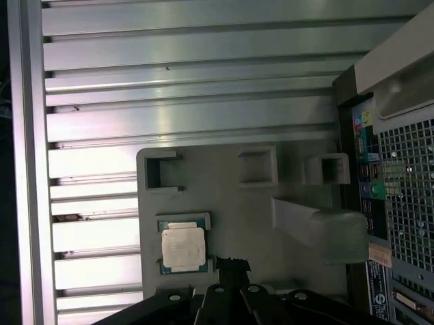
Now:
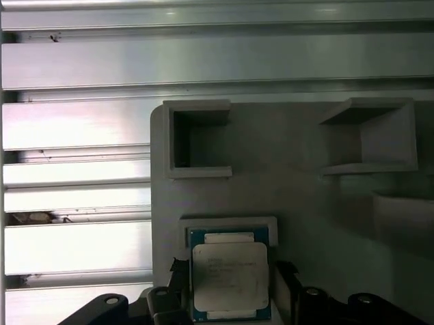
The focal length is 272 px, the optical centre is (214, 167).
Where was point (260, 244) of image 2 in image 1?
[200, 228]
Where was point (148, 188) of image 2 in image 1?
[136, 198]
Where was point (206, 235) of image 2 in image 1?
[169, 224]
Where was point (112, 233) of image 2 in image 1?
[115, 225]
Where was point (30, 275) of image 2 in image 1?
[67, 252]
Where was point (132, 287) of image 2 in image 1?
[129, 257]
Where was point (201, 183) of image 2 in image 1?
[167, 194]
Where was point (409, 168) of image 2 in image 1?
[274, 184]
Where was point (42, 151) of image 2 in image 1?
[71, 177]
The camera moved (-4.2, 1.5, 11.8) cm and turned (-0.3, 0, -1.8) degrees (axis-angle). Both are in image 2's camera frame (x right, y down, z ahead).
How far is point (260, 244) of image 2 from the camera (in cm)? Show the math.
Match in image 1: (200, 228)
Lens distortion: small
Without the rotation = (200, 228) rotated by (0.3, 0, 1.8) degrees = (198, 226)
Shift in x = 198 − 260 = -62 px
Pixels from centre = 198 − 214 = -16 px
Depth = (focal length × move right − pixels from centre × move ahead) ÷ shift = (272 × (-4.2) − (-16) × 11.8) ÷ (-62) = (-1142.4 − (-188.8)) ÷ (-62) = -953.6 ÷ (-62) = 15.4 cm
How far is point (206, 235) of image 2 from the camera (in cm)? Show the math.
Match in image 1: (169, 224)
Lens distortion: small
Without the rotation = (169, 224) rotated by (0.3, 0, 1.8) degrees = (167, 221)
Shift in x = 167 − 206 = -39 px
Pixels from centre = 167 − 214 = -47 px
Depth = (focal length × move right − pixels from centre × move ahead) ÷ shift = (272 × (-4.2) − (-47) × 11.8) ÷ (-39) = (-1142.4 − (-554.6)) ÷ (-39) = -587.8 ÷ (-39) = 15.1 cm
